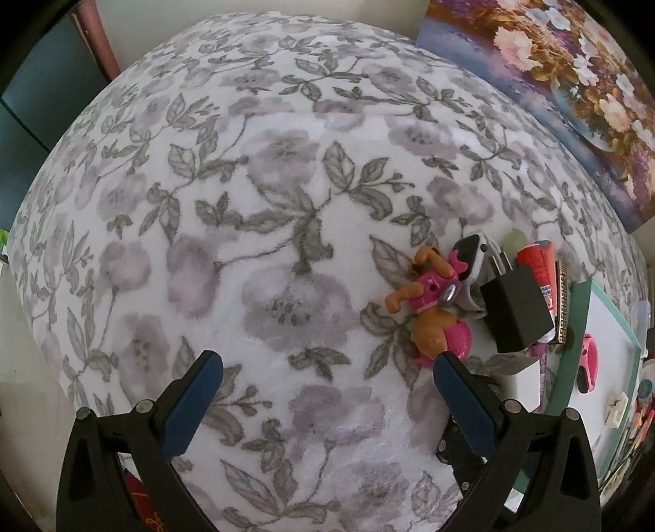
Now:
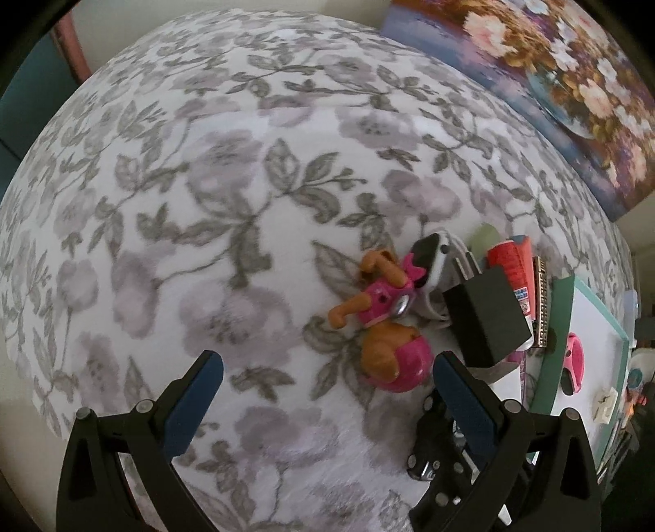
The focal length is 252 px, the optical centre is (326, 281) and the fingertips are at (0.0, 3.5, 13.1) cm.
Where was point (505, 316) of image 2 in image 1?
[533, 307]
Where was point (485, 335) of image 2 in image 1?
[517, 322]
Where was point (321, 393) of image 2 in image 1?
[373, 373]
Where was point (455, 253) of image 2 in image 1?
[491, 252]
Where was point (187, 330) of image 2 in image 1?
[248, 312]
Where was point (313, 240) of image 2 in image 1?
[370, 235]
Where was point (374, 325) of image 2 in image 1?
[424, 311]
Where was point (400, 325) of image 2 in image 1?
[446, 312]
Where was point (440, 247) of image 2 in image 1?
[480, 246]
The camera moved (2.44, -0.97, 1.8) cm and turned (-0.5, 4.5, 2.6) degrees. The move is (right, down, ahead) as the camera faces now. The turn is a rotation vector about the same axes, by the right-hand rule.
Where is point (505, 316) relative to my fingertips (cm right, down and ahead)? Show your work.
Match in image 1: (533, 307)
Lens distortion: too large to triangulate
Depth by eye ≈ 11.7 cm
Right of the camera ≈ 10.3 cm
Down from the camera ≈ 2.0 cm
From the fingertips = (right, down, depth) − fingertips = (10.3, 2.0, 11.7) − (0.0, 3.5, 13.1) = (10.3, -1.5, -1.4) cm
Between the fingers? no
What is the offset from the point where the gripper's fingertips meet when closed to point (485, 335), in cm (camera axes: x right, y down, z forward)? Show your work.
Match in image 1: (517, 322)
Lens distortion: large, but it mostly cancels out here
Without the rotation = (517, 322) rotated by (0.5, -4.5, -2.6) degrees = (489, 310)
Shift in y = 310 − 335 = -25 px
Pixels from centre = 310 − 281 = 29 px
Depth = (focal length × move down − pixels from centre × move ahead) ÷ shift = (252 × (-0.97) − 29 × 1.8) ÷ (-25) = (-244.44 − 52.2) ÷ (-25) = -296.64 ÷ (-25) = 11.9 cm
Right of the camera ≈ 9.0 cm
Down from the camera ≈ 3.1 cm
From the fingertips = (right, down, depth) − fingertips = (9.0, 3.1, 11.9) − (0.0, 3.5, 13.1) = (9.0, -0.4, -1.2) cm
Between the fingers? no
